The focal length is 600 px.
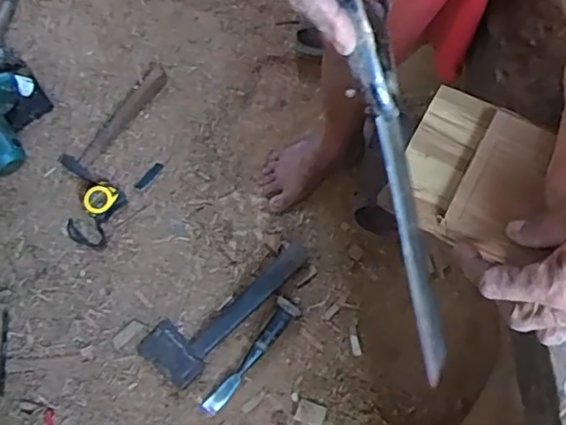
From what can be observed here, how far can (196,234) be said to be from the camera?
1.13 metres

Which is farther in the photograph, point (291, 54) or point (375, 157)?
point (291, 54)

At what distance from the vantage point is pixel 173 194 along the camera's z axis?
1156 millimetres

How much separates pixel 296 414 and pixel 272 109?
60.8 cm

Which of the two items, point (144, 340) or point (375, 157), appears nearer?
point (144, 340)

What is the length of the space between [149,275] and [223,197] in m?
0.21

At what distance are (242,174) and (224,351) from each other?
1.149 ft

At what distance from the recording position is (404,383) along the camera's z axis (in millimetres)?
1003

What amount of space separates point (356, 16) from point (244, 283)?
2.610 ft

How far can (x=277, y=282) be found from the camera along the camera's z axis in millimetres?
1084

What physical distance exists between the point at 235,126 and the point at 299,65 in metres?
0.19

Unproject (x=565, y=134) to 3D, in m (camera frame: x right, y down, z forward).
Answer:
(0.209, -0.058, 0.443)

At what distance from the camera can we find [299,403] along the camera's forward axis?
101.6cm

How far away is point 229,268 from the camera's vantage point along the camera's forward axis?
1.11 m

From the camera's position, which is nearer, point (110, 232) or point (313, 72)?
point (110, 232)

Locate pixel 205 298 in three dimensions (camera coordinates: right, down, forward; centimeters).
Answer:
(-14.1, 15.7, 108.4)

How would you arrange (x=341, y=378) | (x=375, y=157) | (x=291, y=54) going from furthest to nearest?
(x=291, y=54), (x=375, y=157), (x=341, y=378)

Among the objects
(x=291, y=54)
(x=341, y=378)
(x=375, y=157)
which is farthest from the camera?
(x=291, y=54)

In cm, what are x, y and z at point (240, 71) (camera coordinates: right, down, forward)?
(-9.1, -30.2, 127.9)

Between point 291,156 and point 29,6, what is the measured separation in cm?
69.7

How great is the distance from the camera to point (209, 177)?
117.9 cm

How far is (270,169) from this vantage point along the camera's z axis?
1.19 m

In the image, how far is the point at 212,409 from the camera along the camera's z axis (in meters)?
1.02
